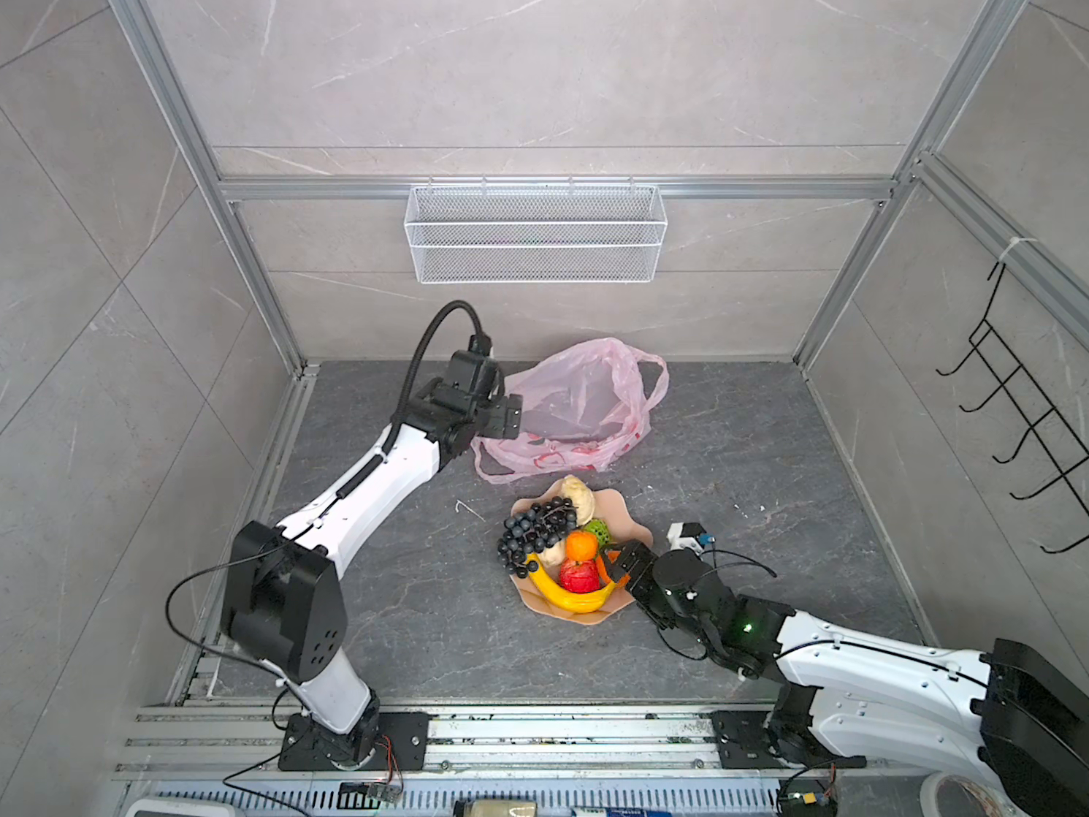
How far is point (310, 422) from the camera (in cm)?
112.7
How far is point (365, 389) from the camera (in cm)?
118.4
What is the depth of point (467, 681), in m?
0.802
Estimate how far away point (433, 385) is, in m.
0.673
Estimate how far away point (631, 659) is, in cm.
82.4
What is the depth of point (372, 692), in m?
0.663
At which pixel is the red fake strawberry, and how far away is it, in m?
(578, 575), 0.832 m
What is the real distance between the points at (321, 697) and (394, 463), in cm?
25.8
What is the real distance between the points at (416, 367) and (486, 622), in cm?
47.1
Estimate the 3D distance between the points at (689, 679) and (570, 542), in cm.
26.9
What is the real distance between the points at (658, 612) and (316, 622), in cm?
45.7
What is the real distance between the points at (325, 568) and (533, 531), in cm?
45.9
